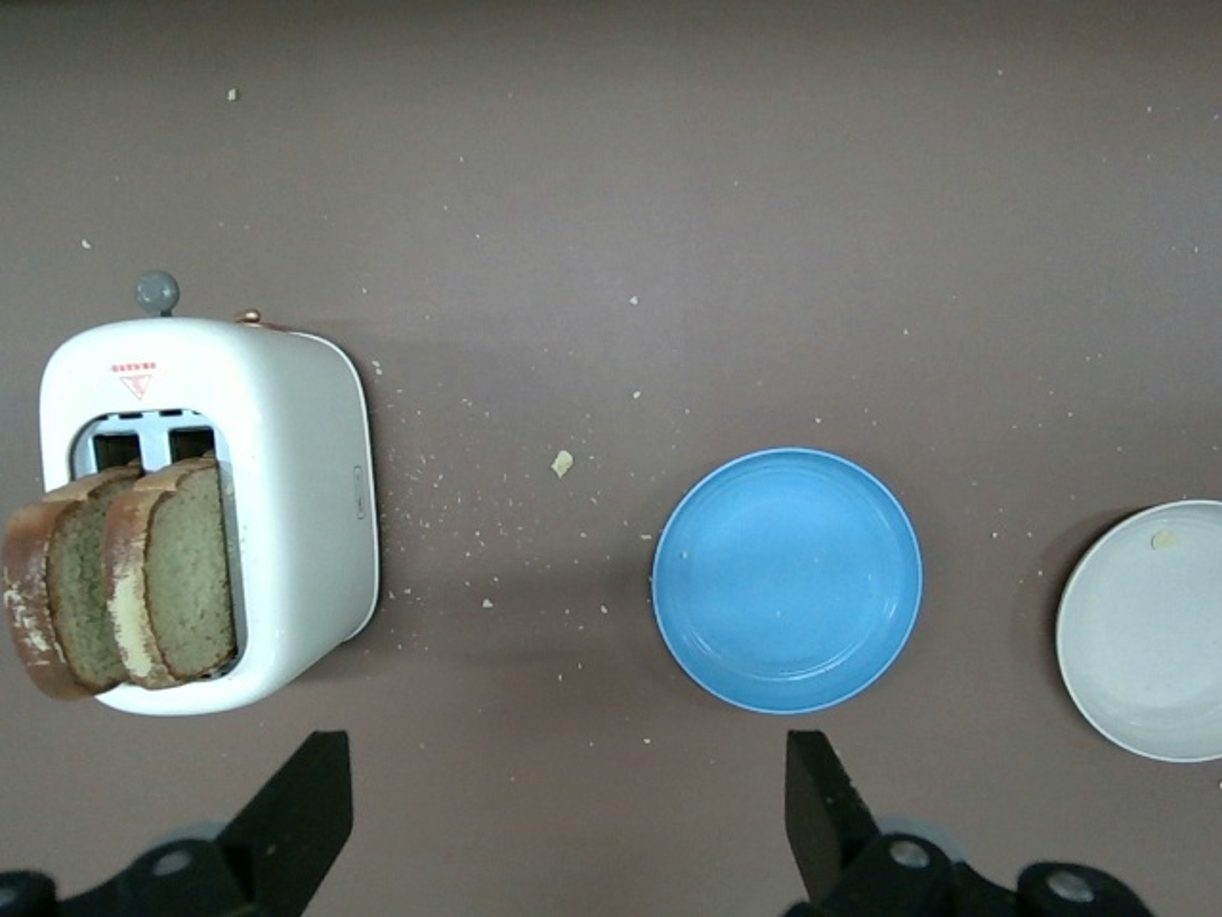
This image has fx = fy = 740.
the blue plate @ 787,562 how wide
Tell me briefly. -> roughly 19.6 centimeters
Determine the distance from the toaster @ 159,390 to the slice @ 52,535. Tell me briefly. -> Roughly 9.3 centimeters in a straight line.
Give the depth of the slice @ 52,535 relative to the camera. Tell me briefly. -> 33.5 centimeters, roughly.
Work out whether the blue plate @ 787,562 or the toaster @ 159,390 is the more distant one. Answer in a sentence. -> The more distant is the blue plate.
